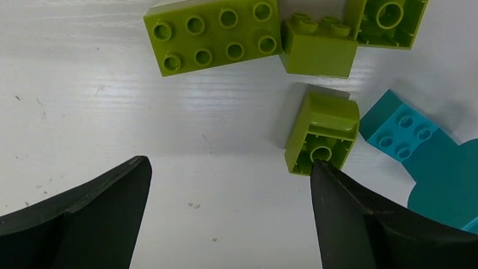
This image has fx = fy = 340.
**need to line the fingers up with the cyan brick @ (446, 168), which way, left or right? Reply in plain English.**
Right.

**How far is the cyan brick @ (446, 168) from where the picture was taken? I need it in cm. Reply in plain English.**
Around 18.3 centimeters.

